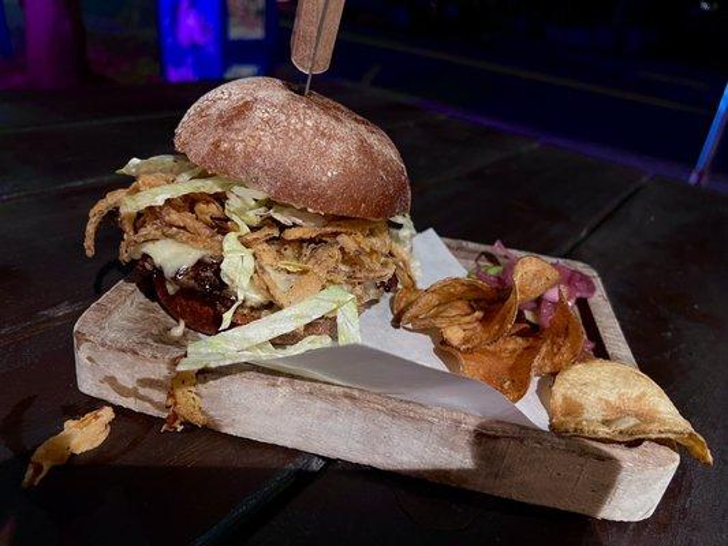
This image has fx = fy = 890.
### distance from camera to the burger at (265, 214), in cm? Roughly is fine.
42 centimetres

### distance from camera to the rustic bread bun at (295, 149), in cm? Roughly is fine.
40 centimetres

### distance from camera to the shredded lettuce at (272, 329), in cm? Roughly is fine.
39 centimetres

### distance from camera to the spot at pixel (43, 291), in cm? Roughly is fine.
46 centimetres

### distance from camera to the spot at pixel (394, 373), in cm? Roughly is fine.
37 centimetres

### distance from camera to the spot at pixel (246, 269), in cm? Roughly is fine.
41 centimetres

